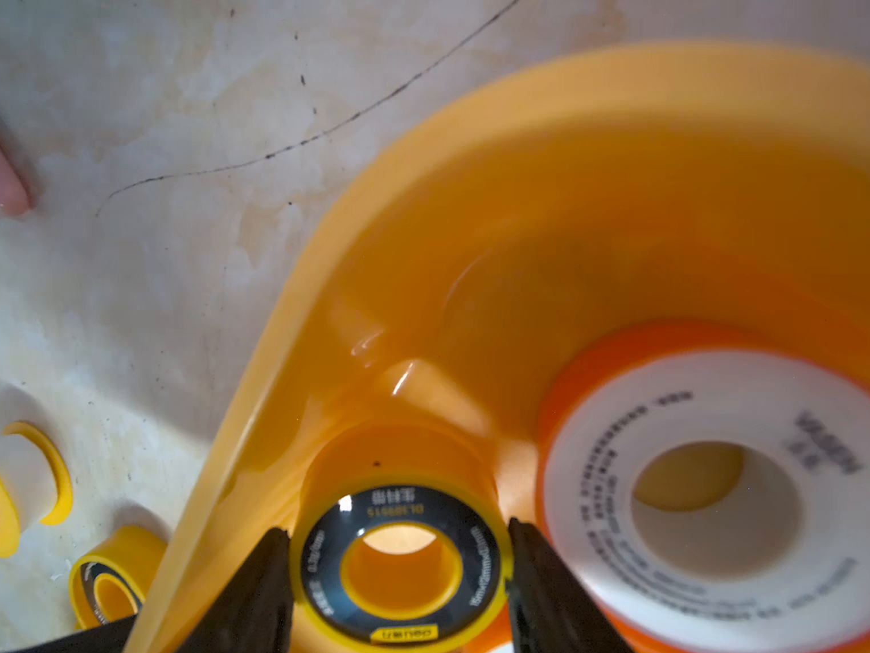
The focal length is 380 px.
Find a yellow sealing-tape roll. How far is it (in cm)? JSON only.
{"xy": [397, 480], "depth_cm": 8.1}
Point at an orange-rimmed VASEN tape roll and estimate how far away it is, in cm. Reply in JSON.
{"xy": [746, 494], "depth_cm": 9.5}
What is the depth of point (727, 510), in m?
0.10
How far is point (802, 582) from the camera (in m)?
0.08
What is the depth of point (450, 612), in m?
0.09
